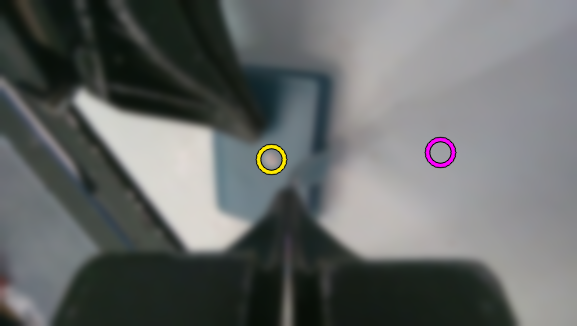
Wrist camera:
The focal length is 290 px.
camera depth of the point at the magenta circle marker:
6.5 in
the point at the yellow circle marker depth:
7.2 in
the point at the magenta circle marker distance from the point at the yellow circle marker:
3.9 in
